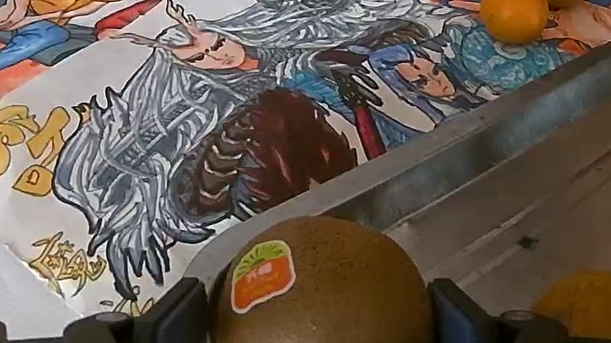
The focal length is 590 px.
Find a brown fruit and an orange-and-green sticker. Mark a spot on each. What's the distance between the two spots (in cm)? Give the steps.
Brown fruit: at (320, 311), depth ≈ 11.5 cm
Orange-and-green sticker: at (264, 271), depth ≈ 12.4 cm
Gap across the image ≈ 1.4 cm
Depth gap = 12.4 − 11.5 = 0.9 cm
Total distance = √(gap across the image² + depth gap²) = √(1.4² + 0.9²) = 1.7 cm
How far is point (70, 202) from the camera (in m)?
0.20
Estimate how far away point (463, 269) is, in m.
0.19
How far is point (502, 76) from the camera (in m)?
0.28
